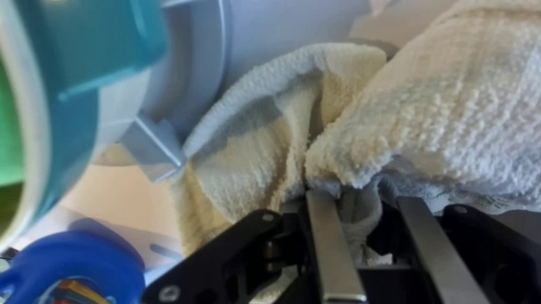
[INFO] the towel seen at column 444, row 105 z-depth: 10.3 centimeters
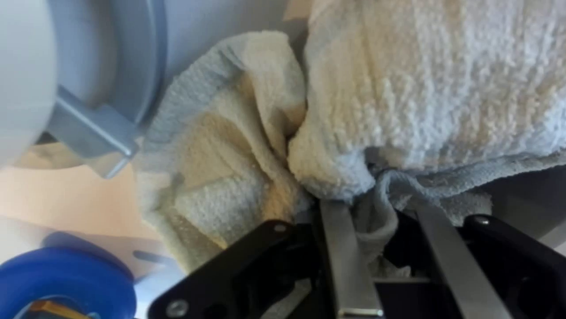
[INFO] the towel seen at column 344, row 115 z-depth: 10.2 centimeters
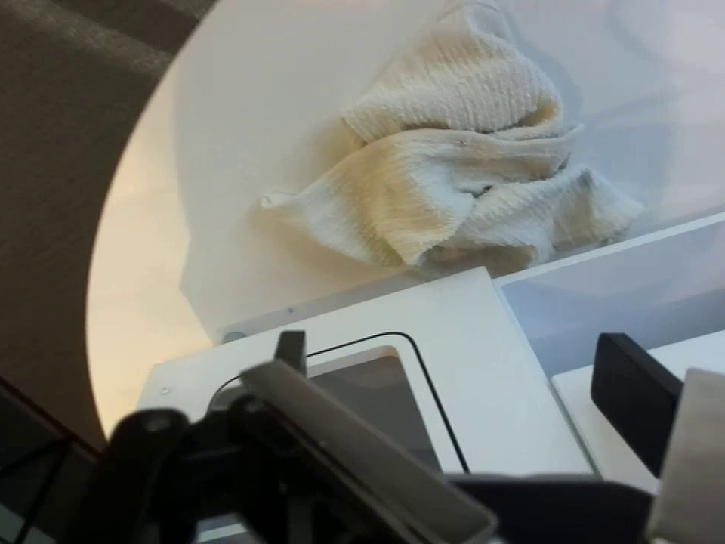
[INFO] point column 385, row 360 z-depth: 33.9 centimeters
